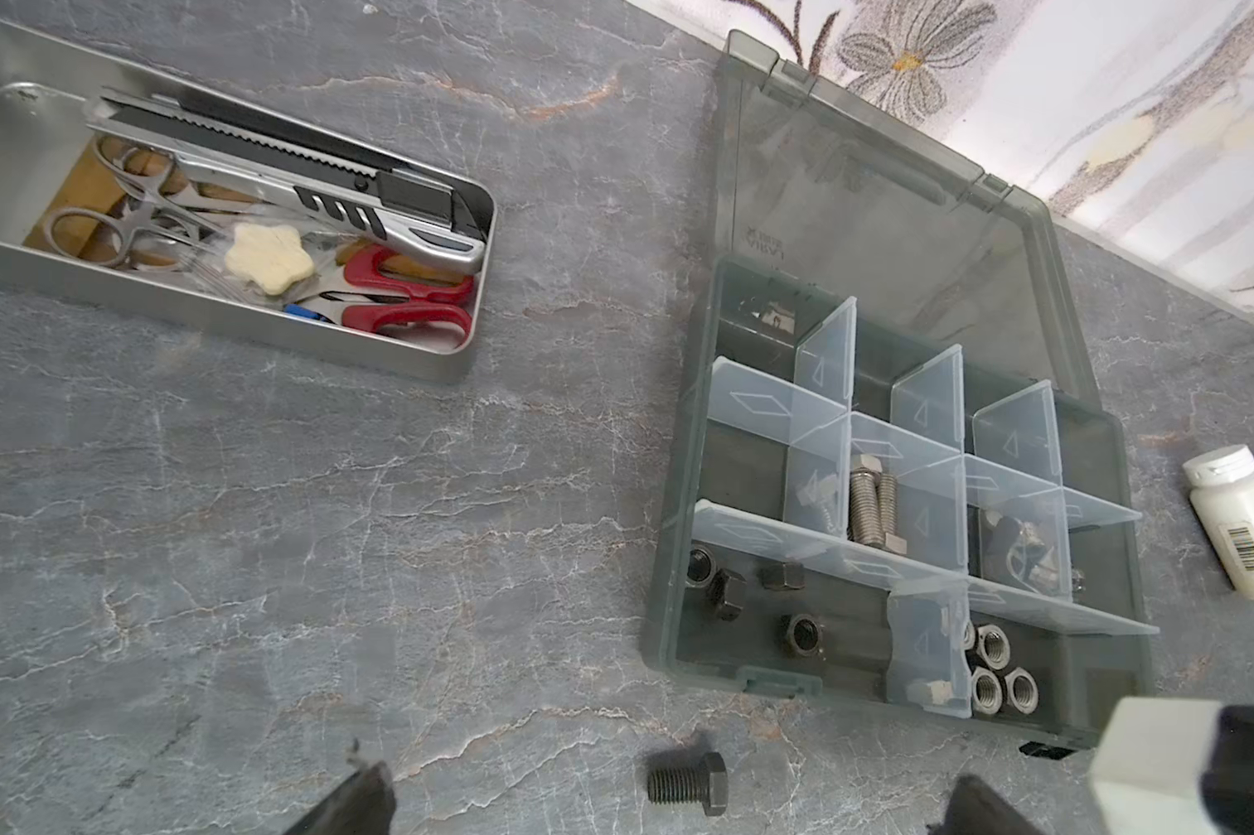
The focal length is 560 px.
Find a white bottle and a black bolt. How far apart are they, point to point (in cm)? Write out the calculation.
White bottle: at (1241, 506), depth: about 41.4 cm
Black bolt: at (673, 783), depth: about 24.1 cm
Gap in the image plane: about 44.1 cm
Depth gap = 41.4 - 24.1 = 17.3 cm
Straight-line distance = sqrt(gap in the image plane^2 + depth gap^2) = sqrt(44.1^2 + 17.3^2) = 47.4 cm
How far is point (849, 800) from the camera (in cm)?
28.0
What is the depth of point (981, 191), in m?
0.439
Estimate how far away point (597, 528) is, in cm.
26.8
